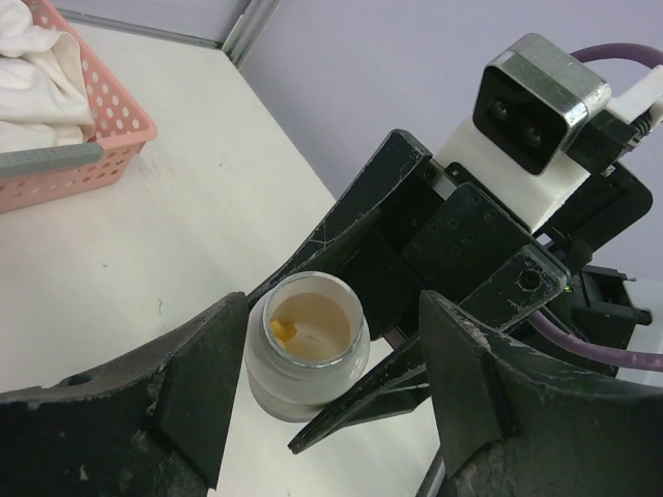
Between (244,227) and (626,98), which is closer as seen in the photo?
(626,98)

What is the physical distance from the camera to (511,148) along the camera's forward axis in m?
0.174

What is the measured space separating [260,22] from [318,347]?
732 mm

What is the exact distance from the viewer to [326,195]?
65.7cm

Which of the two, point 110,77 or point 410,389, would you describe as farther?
point 110,77

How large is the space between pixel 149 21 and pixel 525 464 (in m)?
0.745

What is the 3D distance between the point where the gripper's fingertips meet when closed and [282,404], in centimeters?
4.3

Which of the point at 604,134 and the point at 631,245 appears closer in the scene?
the point at 604,134

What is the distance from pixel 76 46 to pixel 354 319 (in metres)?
0.393

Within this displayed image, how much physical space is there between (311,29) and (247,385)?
583mm

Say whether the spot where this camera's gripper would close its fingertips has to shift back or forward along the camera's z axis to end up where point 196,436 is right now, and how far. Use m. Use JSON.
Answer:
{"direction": "back", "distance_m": 0.055}

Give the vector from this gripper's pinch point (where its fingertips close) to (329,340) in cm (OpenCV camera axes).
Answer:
(0.0, 1.4, -0.6)

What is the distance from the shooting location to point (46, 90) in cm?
32.8

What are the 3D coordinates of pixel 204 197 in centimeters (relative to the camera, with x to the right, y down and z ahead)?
(-15.8, -6.0, 47.9)

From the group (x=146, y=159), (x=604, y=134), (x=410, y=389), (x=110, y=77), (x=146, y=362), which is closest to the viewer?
(x=146, y=362)

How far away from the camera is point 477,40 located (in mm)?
557

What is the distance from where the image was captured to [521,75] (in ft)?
0.484

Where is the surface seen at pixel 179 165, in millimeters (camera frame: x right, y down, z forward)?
(-190, -99, 483)

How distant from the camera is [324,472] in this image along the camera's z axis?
0.377 meters

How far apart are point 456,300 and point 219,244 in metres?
0.326

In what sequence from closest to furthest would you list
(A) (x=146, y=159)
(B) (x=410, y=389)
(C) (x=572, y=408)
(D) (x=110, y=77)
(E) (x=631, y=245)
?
(C) (x=572, y=408)
(B) (x=410, y=389)
(D) (x=110, y=77)
(A) (x=146, y=159)
(E) (x=631, y=245)

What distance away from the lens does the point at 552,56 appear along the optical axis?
14.9cm

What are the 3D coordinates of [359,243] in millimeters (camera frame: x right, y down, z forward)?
(11, -2, 207)

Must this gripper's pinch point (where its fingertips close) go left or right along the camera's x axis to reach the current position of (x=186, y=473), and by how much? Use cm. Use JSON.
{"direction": "left", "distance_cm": 3.1}

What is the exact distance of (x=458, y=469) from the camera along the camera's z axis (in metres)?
0.102

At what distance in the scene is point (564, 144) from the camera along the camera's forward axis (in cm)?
15.2

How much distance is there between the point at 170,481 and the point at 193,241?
37.5 centimetres
